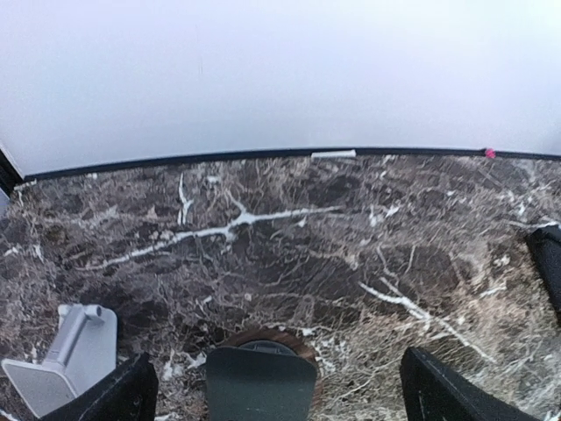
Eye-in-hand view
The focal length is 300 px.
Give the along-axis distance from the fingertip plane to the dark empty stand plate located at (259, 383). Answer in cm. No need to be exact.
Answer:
4 cm forward.
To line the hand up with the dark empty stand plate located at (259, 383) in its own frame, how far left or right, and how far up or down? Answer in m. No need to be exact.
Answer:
Move the gripper 0.01 m left and 0.08 m down.
